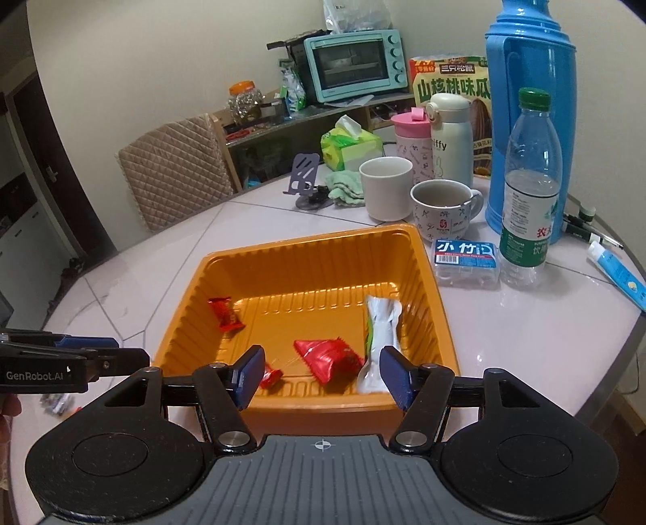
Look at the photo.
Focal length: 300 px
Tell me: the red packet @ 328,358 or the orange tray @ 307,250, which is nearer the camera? the red packet
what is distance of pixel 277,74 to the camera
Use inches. 46.2 inches
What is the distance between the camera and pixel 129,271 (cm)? 54.8 centimeters
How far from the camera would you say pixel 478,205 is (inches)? 15.3 inches
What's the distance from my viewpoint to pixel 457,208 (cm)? 34.5 centimeters
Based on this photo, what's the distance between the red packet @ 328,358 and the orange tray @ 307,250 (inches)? 5.8 inches
